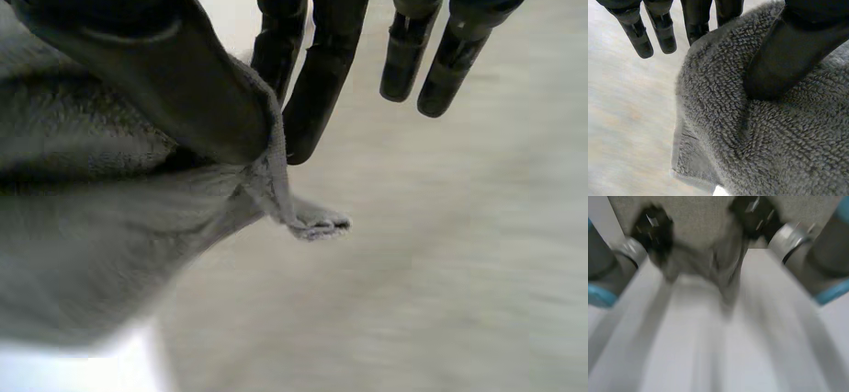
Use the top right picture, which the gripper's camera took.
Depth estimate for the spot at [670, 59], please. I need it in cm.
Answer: 58.3 centimetres
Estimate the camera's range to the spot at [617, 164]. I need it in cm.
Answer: 50.8 centimetres
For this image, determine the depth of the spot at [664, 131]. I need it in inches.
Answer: 21.6 inches
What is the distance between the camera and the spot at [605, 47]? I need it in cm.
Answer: 54.3 centimetres
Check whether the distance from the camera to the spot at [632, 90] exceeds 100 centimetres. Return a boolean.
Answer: False
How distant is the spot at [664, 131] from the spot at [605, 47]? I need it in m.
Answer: 0.296 metres
